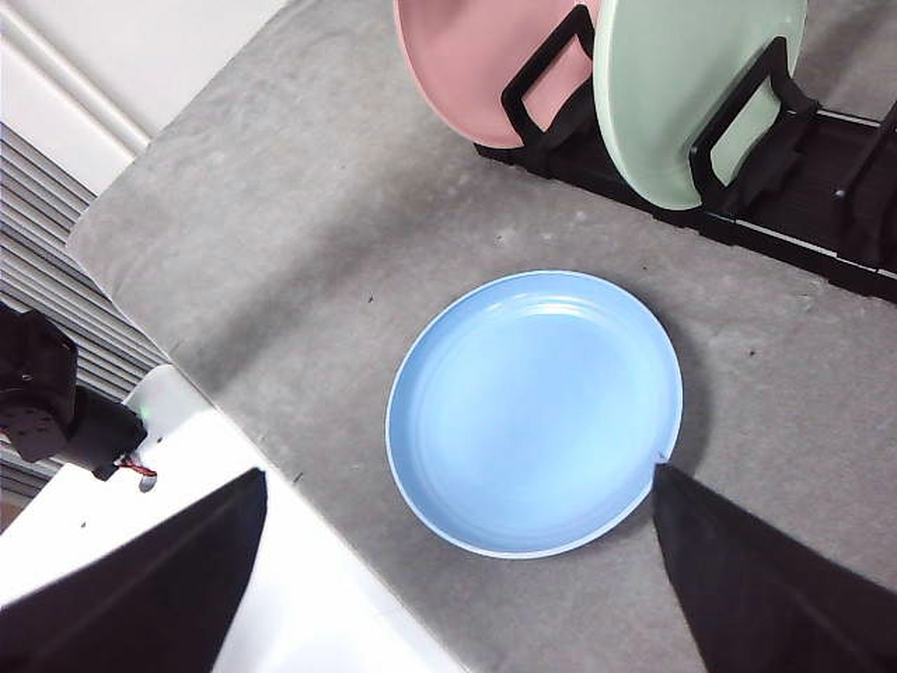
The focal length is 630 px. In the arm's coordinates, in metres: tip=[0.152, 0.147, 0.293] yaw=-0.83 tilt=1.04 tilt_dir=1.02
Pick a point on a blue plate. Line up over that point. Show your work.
Blue plate: at (534, 414)
Spot straight below the gripper: (679, 668)
Offset right in the image ~ -0.063 m
Offset up in the image ~ 0.152 m
Image right, in the arm's axes = (cos(yaw), sin(yaw)) = (cos(-0.83), sin(-0.83)) = (0.675, -0.738)
Image up, in the arm's axes = (-sin(yaw), cos(yaw)) = (0.738, 0.675)
Move = offset right * image right + offset up * image up = -0.063 * (0.675, -0.738) + 0.152 * (0.738, 0.675) = (0.070, 0.149) m
Target = tip + move = (0.152, 0.147) + (0.070, 0.149) = (0.222, 0.296) m
Distance to move = sqrt(0.070**2 + 0.149**2) = 0.165 m
Already lined up (within 0.02 m)? 0.165 >= 0.02, so no
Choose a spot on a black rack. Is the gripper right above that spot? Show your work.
Black rack: at (808, 202)
Spot straight below the gripper: (679, 668)
Offset right in the image ~ 0.135 m
Offset up in the image ~ 0.266 m
Image right, in the arm's axes = (cos(yaw), sin(yaw)) = (cos(-0.83), sin(-0.83)) = (0.675, -0.738)
Image up, in the arm's axes = (-sin(yaw), cos(yaw)) = (0.738, 0.675)
Move = offset right * image right + offset up * image up = 0.135 * (0.675, -0.738) + 0.266 * (0.738, 0.675) = (0.287, 0.080) m
Target = tip + move = (0.152, 0.147) + (0.287, 0.080) = (0.439, 0.227) m
Distance to move = sqrt(0.287**2 + 0.080**2) = 0.298 m
Lined up (within 0.02 m)? 0.298 >= 0.02, so no
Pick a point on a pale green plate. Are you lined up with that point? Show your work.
Pale green plate: at (670, 56)
Spot straight below the gripper: (679, 668)
Offset right in the image ~ 0.072 m
Offset up in the image ~ 0.313 m
Image right, in the arm's axes = (cos(yaw), sin(yaw)) = (cos(-0.83), sin(-0.83)) = (0.675, -0.738)
Image up, in the arm's axes = (-sin(yaw), cos(yaw)) = (0.738, 0.675)
Move = offset right * image right + offset up * image up = 0.072 * (0.675, -0.738) + 0.313 * (0.738, 0.675) = (0.280, 0.158) m
Target = tip + move = (0.152, 0.147) + (0.280, 0.158) = (0.432, 0.305) m
Distance to move = sqrt(0.280**2 + 0.158**2) = 0.322 m
Lined up (within 0.02 m)? 0.322 >= 0.02, so no
